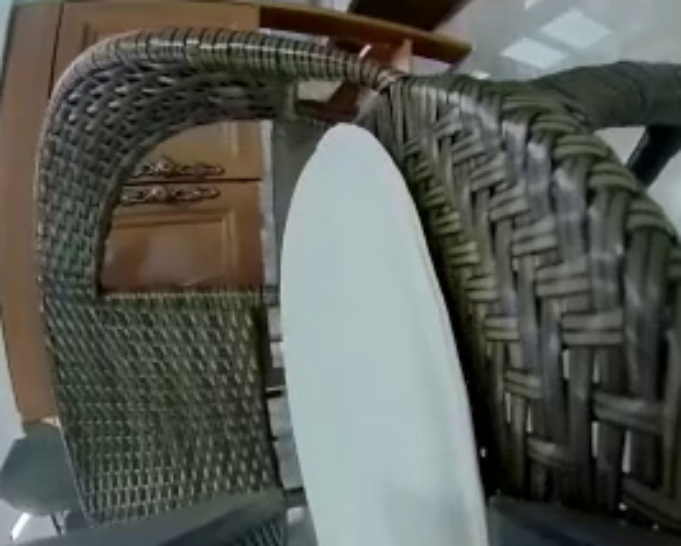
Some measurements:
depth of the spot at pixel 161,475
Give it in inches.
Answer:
15.5 in.
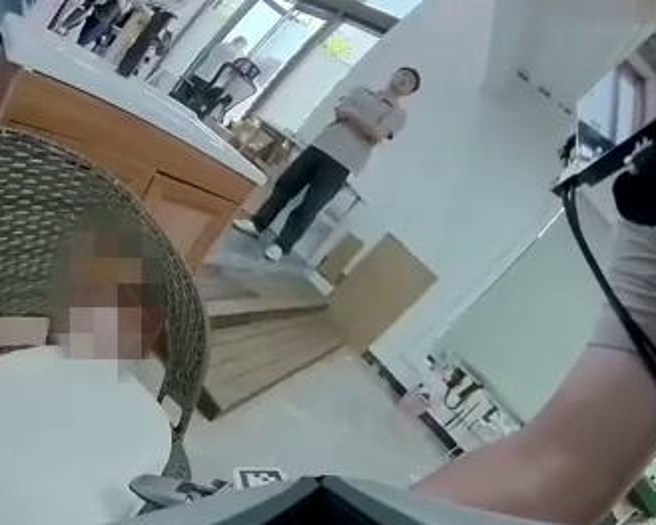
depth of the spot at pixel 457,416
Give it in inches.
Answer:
93.3 in.
